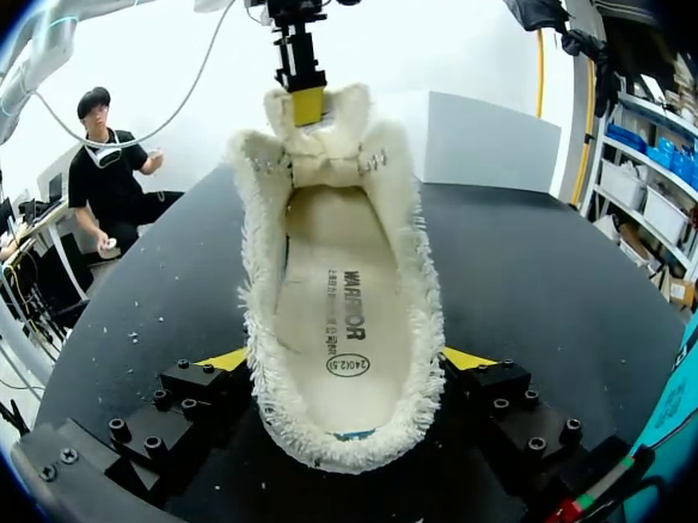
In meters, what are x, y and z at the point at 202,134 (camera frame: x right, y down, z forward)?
(-0.901, -0.786, 1.225)

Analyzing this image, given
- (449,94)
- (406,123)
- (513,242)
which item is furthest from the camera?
(406,123)

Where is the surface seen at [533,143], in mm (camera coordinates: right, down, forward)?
(321, -205, 317)

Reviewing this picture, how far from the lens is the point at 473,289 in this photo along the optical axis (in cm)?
16.2

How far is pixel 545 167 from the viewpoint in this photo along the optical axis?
342mm

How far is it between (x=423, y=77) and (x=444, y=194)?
4.365 feet

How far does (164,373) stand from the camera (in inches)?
2.54

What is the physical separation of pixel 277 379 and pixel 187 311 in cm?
11.8

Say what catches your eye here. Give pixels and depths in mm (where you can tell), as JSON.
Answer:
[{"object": "raised tongue", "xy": [319, 140], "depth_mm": 161}, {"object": "insole", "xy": [336, 325]}]

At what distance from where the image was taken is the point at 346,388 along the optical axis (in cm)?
8.4

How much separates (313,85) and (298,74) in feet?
0.043

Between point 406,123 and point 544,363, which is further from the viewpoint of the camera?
point 406,123

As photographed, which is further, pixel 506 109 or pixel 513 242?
pixel 506 109

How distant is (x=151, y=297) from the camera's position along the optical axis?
155mm

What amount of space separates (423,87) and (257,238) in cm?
157.0

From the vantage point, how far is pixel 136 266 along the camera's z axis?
0.189m

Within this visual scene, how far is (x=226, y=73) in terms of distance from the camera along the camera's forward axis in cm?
101.6

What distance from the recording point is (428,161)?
340 mm
